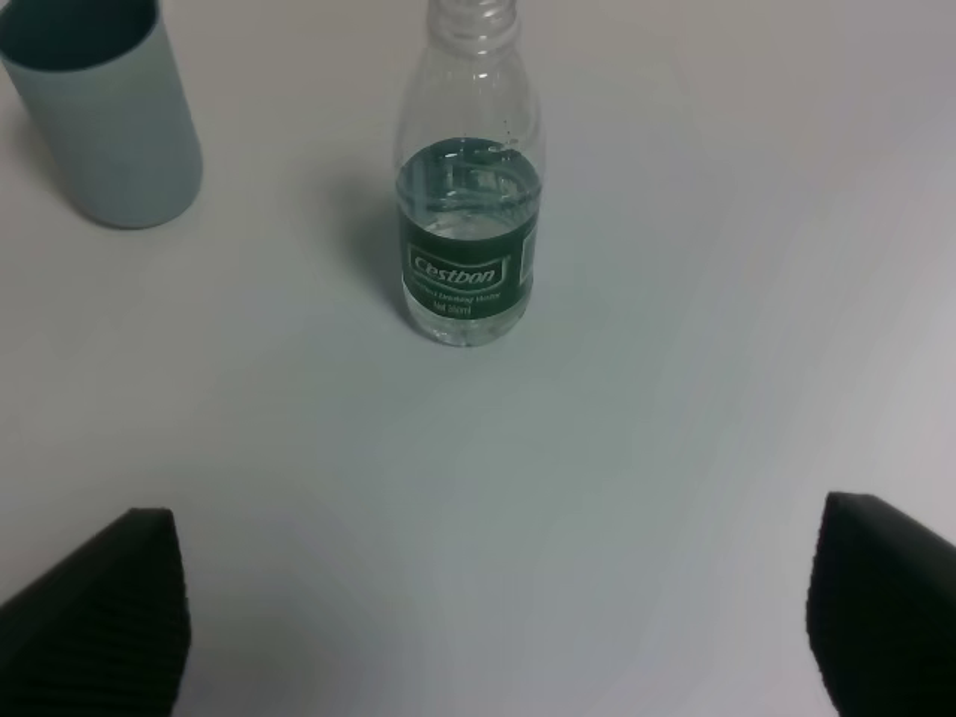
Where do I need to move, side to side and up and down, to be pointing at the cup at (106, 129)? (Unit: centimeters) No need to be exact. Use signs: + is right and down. [-16, -1]
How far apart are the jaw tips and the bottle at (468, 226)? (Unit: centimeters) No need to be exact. 25
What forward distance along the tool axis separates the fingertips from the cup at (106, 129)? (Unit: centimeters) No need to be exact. 31
